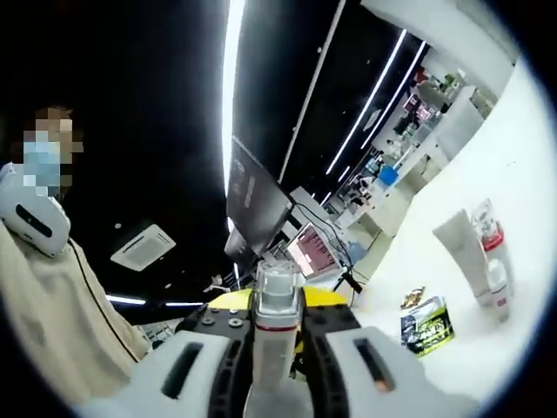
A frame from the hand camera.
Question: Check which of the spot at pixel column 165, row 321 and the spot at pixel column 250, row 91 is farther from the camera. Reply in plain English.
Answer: That would be the spot at pixel column 165, row 321.

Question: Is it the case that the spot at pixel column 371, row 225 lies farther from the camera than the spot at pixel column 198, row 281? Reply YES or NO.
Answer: NO

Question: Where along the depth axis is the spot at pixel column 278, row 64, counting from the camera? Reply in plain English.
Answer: That's 1.86 metres.

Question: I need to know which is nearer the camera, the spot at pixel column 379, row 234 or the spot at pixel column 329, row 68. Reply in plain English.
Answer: Should be the spot at pixel column 329, row 68.

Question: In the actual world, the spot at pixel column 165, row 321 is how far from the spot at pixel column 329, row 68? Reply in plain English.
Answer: Around 7.61 metres, point to point.

